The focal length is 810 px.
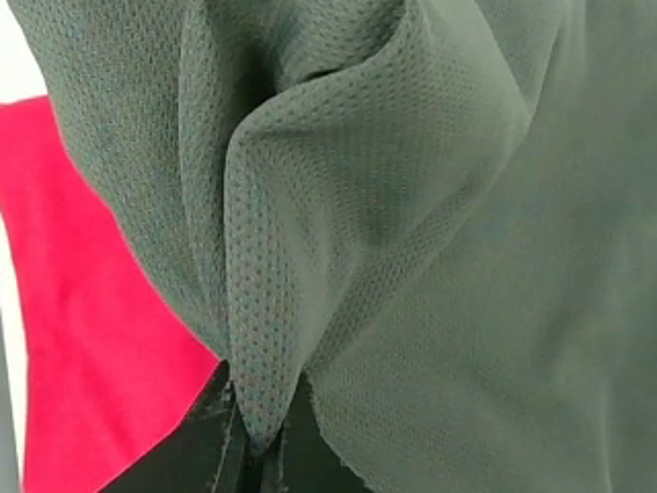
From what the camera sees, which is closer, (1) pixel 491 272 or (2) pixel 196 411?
(2) pixel 196 411

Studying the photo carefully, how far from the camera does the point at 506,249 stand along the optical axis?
214 mm

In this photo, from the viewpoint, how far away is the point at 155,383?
0.335 m

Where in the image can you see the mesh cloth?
[460,268]

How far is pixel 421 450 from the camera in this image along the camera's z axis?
6.68 inches

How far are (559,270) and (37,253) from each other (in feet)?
0.765

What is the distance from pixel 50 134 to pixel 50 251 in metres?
0.052

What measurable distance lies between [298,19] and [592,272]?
150 millimetres

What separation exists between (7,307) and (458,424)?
0.290 m

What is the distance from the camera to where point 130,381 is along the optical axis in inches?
13.40

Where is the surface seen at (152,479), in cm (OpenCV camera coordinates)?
(-2.0, 2.6, 8.9)

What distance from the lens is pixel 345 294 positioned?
140 millimetres

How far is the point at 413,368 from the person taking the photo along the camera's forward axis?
17.6 cm

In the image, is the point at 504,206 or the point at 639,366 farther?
the point at 639,366

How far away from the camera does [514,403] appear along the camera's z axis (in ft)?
0.666

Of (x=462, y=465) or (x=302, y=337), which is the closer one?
(x=302, y=337)

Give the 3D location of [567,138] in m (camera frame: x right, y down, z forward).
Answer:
(0.069, -0.031, 0.238)

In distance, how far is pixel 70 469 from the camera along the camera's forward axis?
1.141ft
